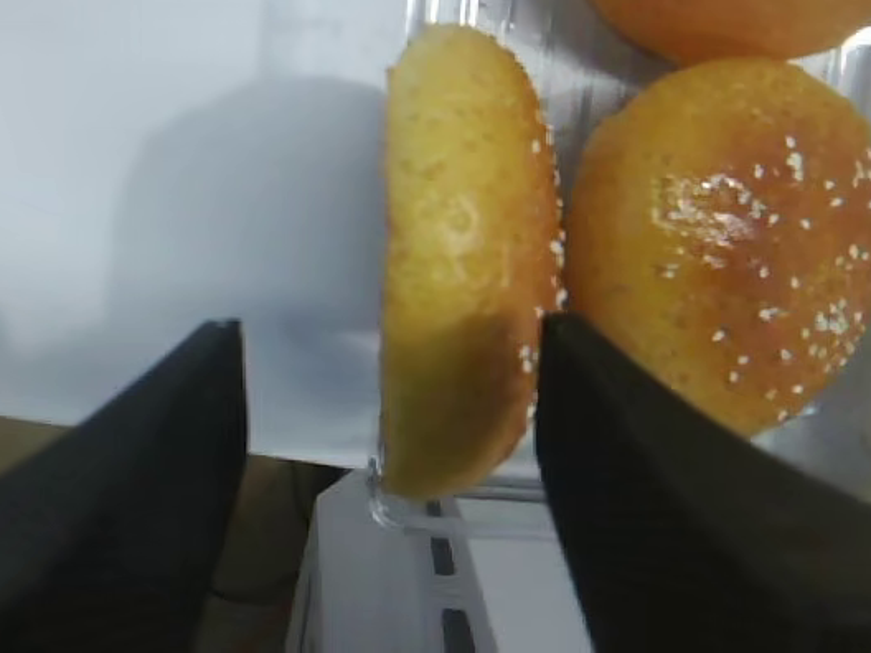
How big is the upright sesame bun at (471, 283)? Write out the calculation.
True span ~ 7.9 cm
Endpoints: (467, 485), (477, 31)
Span in pixels = sqrt((477 - 467)**2 + (485 - 31)**2) = 454 px
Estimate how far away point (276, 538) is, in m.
0.96
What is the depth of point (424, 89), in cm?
13.1
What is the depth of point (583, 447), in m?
0.10
